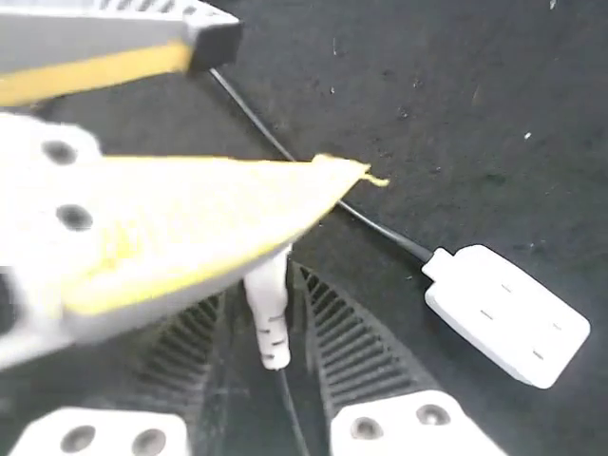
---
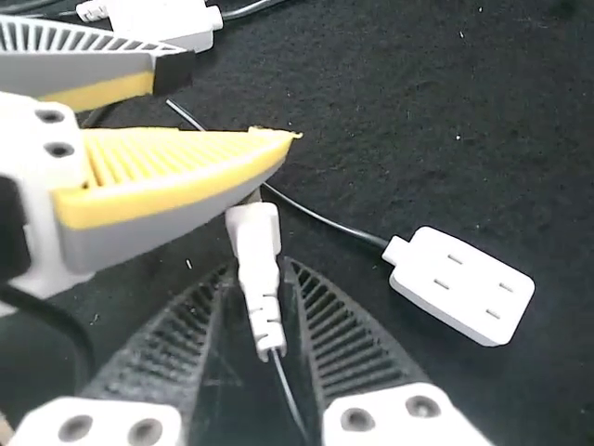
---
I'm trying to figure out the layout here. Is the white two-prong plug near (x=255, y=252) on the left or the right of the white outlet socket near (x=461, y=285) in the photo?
Left

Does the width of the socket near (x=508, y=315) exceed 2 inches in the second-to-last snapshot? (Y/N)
N

